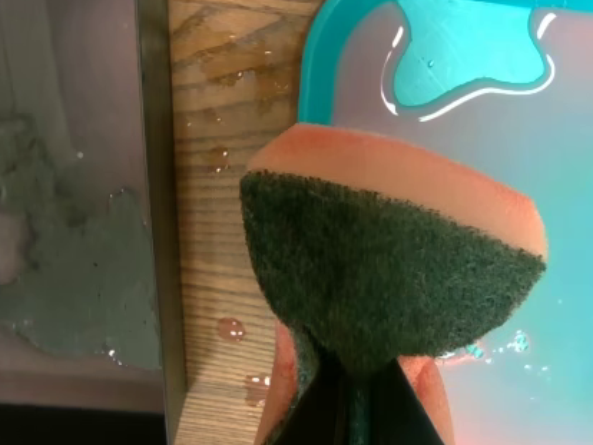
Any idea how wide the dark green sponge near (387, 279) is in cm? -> 3.1
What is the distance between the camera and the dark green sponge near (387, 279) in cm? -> 8.1
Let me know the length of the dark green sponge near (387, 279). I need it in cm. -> 4.8
